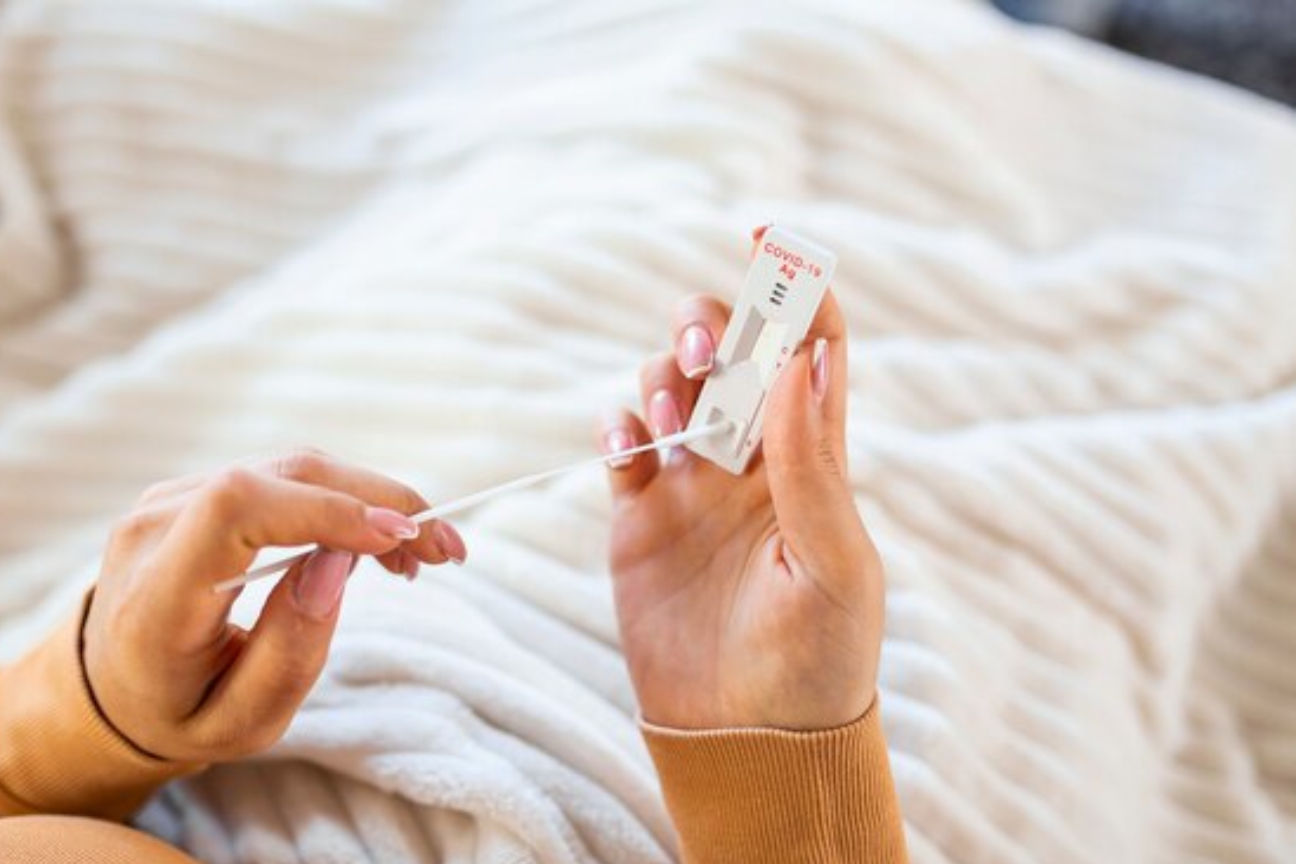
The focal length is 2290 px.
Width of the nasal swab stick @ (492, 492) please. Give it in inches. 0.1in
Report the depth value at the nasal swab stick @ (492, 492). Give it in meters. 0.627m
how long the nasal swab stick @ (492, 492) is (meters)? 0.148m
